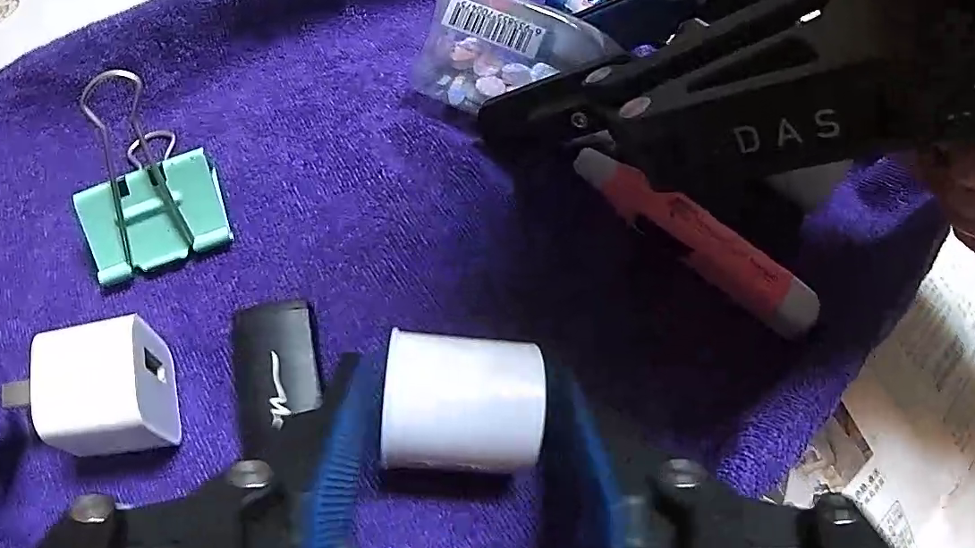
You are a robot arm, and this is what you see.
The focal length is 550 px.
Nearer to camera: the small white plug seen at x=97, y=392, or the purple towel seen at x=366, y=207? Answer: small white plug
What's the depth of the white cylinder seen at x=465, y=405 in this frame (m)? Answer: 0.098
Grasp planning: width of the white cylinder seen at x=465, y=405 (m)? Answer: 0.030
